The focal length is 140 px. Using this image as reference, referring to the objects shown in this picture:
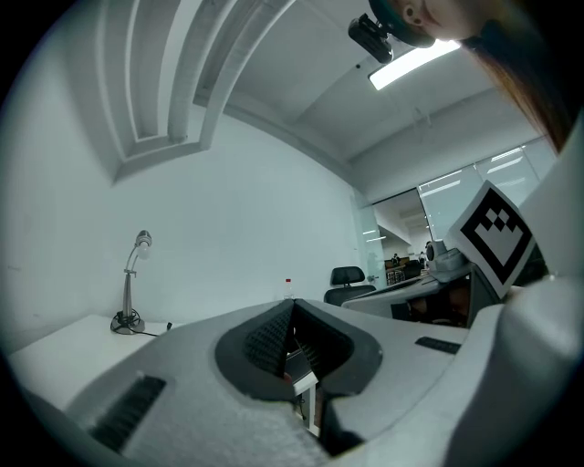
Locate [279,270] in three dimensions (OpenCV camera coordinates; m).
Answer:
(-0.085, 0.268, 0.950)

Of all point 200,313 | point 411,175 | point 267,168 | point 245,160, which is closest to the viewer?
point 200,313

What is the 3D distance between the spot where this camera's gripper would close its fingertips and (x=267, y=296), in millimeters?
834

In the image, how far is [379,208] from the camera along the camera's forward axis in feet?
10.728

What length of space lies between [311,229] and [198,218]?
0.916 metres

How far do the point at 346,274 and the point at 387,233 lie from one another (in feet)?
11.271

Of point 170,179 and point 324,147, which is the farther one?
point 324,147

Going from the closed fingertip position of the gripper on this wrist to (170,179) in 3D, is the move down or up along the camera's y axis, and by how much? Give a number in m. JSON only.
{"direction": "up", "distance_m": 0.378}

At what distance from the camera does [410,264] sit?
10.893 ft

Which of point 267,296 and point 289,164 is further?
point 289,164

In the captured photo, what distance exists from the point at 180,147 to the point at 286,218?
965 millimetres

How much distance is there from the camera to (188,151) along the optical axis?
0.741 metres

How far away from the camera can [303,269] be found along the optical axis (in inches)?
42.56

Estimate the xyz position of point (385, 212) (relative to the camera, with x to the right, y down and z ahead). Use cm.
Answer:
(267.2, -56.1, 346.9)

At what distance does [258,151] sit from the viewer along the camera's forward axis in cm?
112.8

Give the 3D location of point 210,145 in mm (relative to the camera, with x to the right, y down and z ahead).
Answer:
(-588, -631, 814)

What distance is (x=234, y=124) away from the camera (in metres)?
1.041

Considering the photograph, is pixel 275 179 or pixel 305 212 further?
pixel 305 212

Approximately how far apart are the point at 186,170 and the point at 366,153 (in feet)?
10.823

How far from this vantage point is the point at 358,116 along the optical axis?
1.856 metres

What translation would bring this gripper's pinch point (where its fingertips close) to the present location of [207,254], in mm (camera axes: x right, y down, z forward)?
(-477, 71, 585)

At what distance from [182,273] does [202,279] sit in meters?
0.106

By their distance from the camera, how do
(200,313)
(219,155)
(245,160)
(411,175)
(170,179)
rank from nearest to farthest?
(200,313), (170,179), (219,155), (245,160), (411,175)

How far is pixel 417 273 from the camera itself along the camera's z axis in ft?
9.876

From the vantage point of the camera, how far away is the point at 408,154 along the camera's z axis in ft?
6.298

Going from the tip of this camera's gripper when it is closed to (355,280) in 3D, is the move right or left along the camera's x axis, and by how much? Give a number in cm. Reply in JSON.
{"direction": "right", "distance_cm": 62.6}

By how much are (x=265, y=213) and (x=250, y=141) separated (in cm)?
72.6
